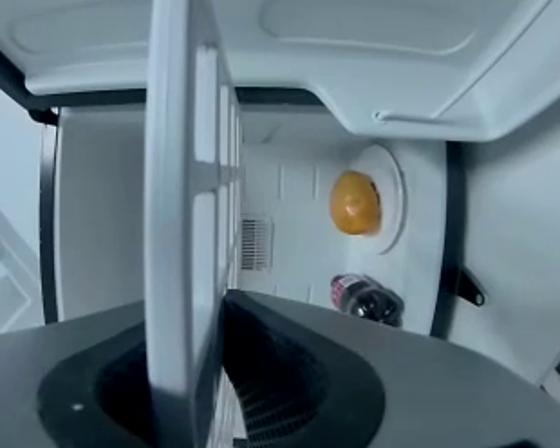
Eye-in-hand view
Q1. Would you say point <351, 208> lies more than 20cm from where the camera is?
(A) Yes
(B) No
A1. (A) Yes

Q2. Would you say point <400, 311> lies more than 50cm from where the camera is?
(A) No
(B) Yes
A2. (A) No

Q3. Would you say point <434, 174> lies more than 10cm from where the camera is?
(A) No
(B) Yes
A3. (B) Yes

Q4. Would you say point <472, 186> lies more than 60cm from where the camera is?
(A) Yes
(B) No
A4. (B) No

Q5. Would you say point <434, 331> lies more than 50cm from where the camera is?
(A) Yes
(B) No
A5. (B) No

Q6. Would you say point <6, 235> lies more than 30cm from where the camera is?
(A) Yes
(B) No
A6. (A) Yes

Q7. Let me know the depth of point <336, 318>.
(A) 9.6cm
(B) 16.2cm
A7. (A) 9.6cm

